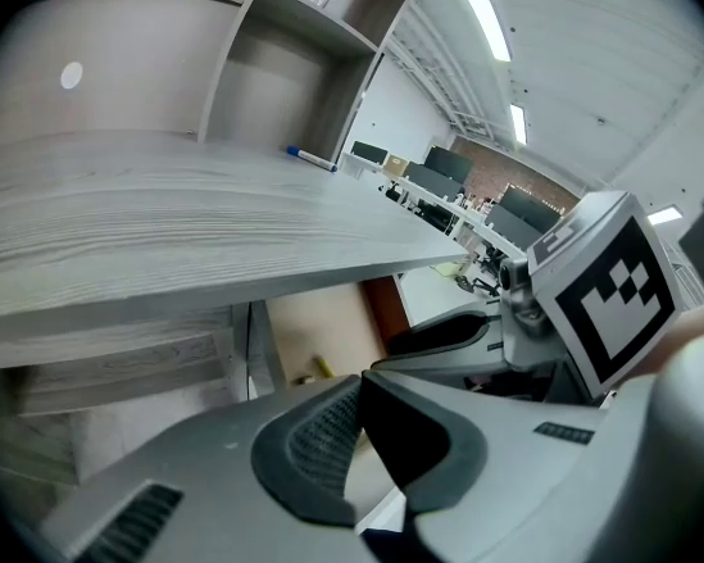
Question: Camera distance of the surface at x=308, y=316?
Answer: 0.219 metres

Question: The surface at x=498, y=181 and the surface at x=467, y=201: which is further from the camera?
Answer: The surface at x=498, y=181

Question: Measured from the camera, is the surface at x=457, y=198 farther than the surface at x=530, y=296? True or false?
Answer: True

